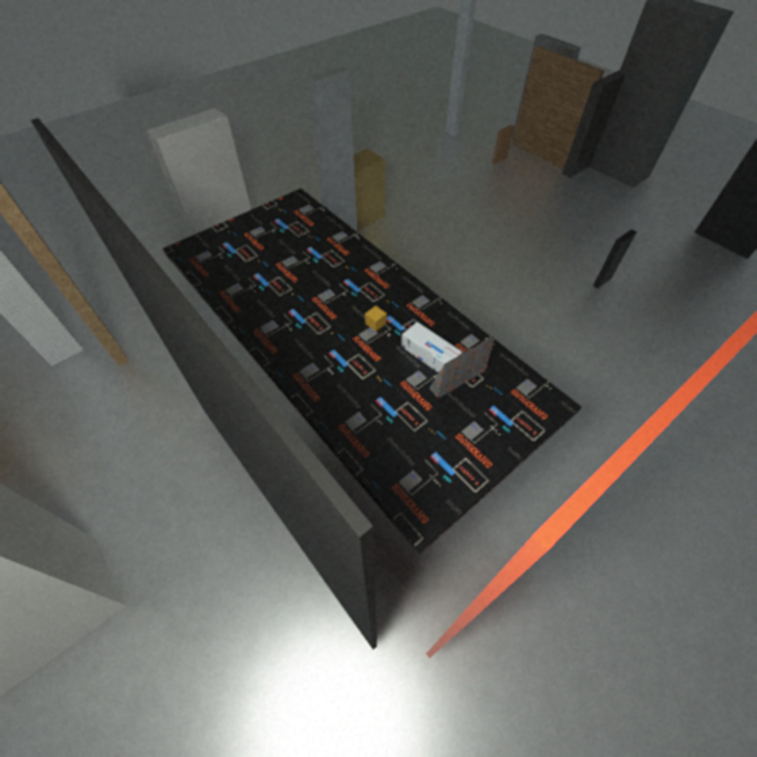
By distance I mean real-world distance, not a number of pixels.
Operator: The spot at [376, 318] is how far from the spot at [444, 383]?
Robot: 29.2 centimeters
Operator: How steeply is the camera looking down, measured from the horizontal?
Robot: 54°
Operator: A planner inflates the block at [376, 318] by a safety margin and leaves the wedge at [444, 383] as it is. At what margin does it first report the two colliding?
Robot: 24.6 centimeters
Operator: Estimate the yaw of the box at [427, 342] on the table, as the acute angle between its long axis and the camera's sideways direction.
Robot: 43°
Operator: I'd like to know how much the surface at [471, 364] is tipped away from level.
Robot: 90°
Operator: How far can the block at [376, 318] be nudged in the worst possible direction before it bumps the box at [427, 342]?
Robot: 9.1 centimeters
